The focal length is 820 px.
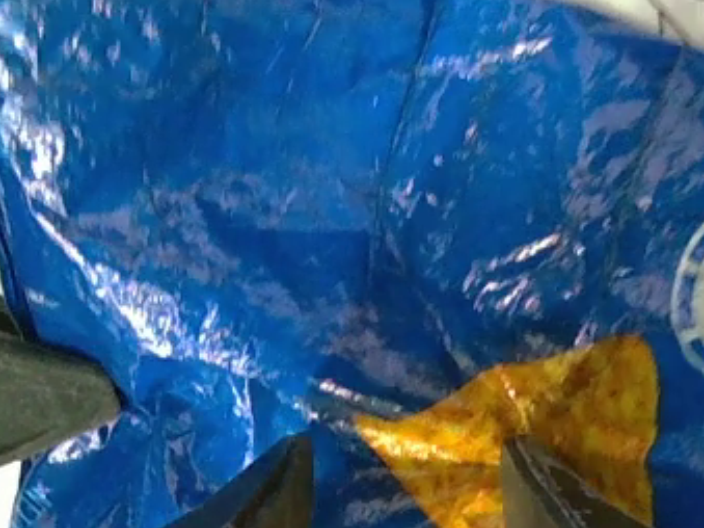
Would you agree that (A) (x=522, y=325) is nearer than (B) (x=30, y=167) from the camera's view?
Yes

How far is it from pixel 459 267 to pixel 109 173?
7.4 centimetres

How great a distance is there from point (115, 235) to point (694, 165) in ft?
0.35

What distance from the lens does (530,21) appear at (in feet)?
0.44

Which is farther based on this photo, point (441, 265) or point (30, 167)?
point (30, 167)

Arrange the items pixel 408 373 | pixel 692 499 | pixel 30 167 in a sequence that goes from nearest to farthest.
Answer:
pixel 692 499
pixel 408 373
pixel 30 167

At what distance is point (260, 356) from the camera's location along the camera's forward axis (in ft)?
0.51

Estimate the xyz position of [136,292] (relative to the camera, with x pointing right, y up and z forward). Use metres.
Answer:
(-0.042, -0.006, 0.163)

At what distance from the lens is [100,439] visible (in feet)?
0.59

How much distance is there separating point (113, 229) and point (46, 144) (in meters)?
0.02

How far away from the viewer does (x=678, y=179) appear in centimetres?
12.4

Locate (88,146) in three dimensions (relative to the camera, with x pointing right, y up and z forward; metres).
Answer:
(-0.052, 0.023, 0.168)

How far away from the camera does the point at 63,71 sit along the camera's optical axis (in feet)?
0.56

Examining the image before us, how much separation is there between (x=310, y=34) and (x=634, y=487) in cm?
9.7

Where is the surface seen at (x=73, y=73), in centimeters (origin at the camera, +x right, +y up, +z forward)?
(-5.5, 3.7, 16.9)

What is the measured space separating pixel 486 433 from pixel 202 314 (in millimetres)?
59

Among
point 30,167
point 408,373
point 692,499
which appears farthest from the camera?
point 30,167

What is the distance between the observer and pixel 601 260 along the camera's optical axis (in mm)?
131

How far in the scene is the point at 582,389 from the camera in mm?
133

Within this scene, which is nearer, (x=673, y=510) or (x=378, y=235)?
(x=673, y=510)

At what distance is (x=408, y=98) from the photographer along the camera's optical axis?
0.14 m

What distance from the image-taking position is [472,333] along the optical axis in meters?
0.14

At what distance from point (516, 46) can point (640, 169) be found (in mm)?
29
